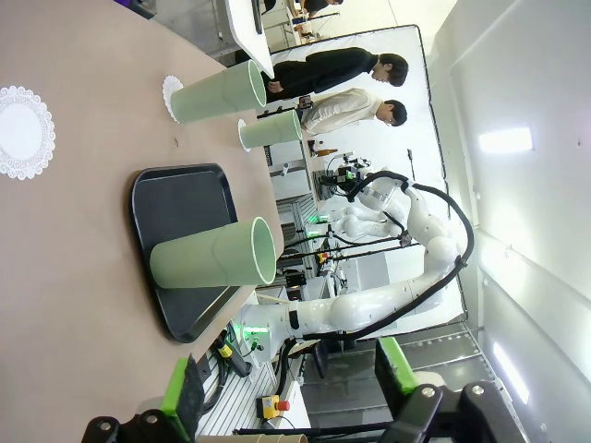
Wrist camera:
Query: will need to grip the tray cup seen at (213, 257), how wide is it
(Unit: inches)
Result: Somewhere near 2.8 in.
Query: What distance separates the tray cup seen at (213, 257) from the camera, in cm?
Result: 39.3 cm.
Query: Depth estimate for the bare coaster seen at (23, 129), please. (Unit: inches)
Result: Looks like 9.3 in.
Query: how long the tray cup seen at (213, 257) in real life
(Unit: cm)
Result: Estimated 17.0 cm.
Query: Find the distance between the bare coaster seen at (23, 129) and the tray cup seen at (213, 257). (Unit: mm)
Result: I'd say 259 mm.
